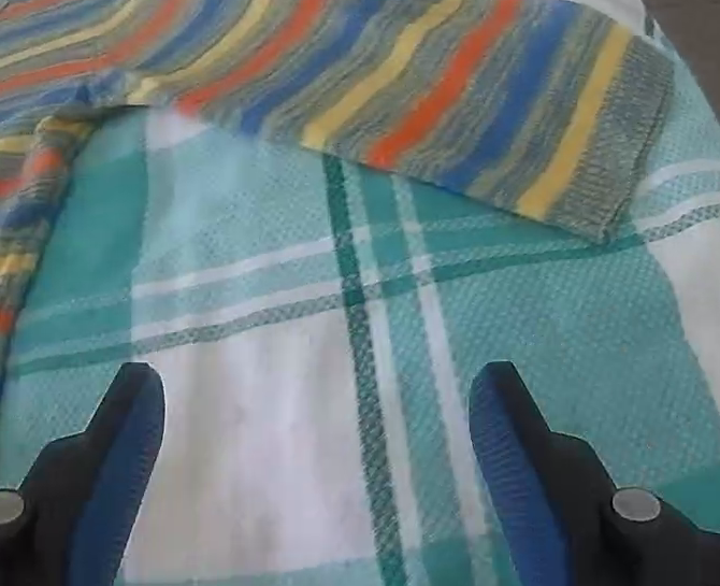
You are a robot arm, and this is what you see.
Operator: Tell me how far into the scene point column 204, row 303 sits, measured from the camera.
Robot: About 21.8 centimetres
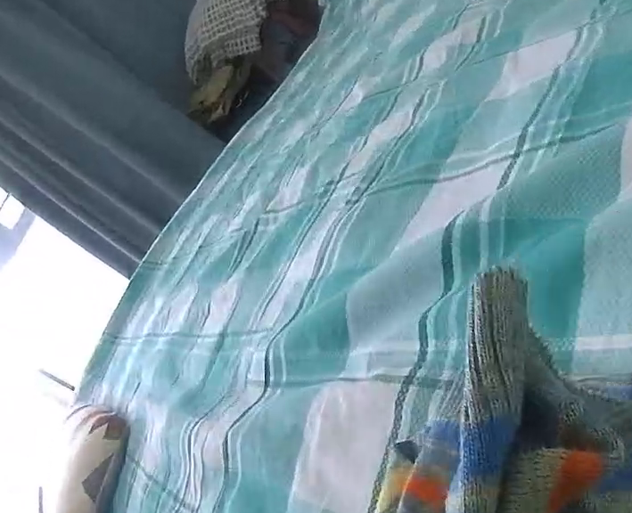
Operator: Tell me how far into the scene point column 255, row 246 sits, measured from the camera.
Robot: About 66.3 centimetres
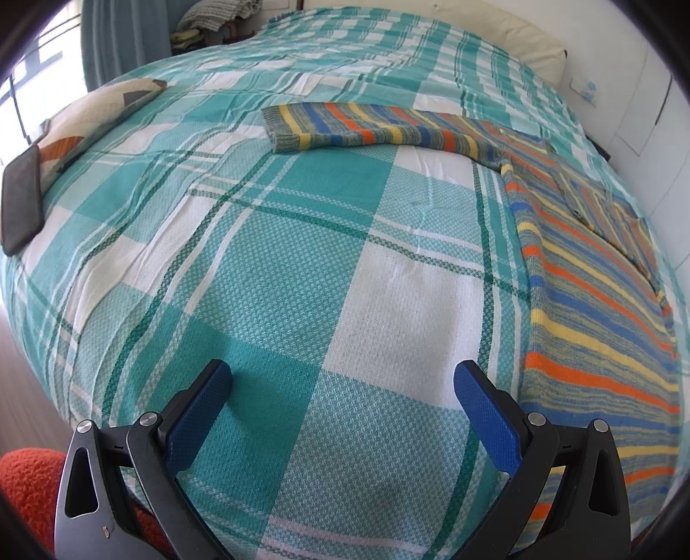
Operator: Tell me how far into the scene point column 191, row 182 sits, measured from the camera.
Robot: About 16.6 centimetres
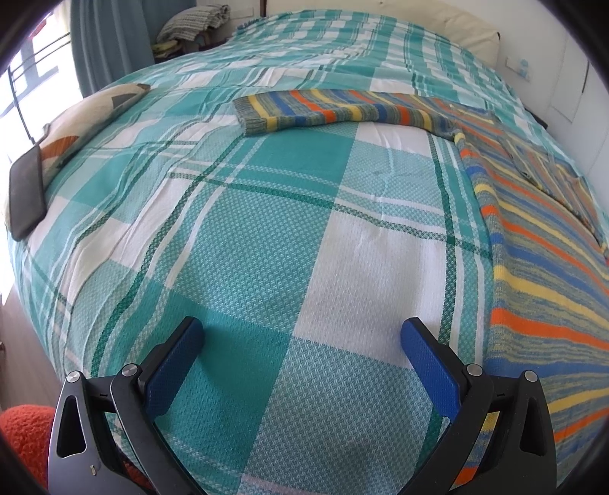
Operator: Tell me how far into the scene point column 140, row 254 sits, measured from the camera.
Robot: About 11.9 centimetres
